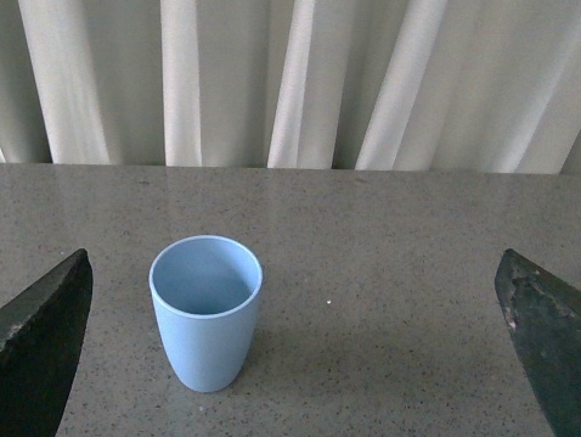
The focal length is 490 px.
Question: Work out how much the end effector should move sideways and vertically to point at the cup at (204, 276). In meters, please. Return JSON. Count right and up as positive.
Answer: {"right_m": -0.040, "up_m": -0.202}

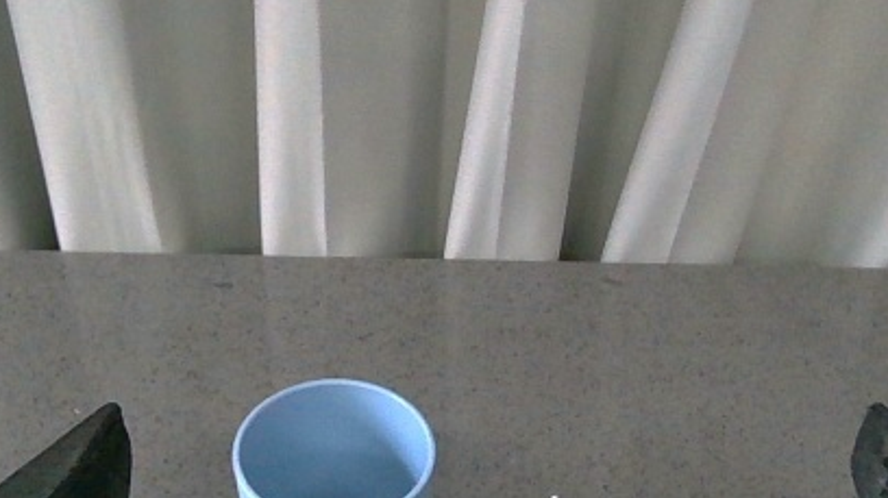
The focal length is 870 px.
Question: Work out how much the end effector should move sideways and vertically to point at the cup at (331, 453). In meters, please. Return JSON. Use signs: + is right and up.
Answer: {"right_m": -0.040, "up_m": -0.202}

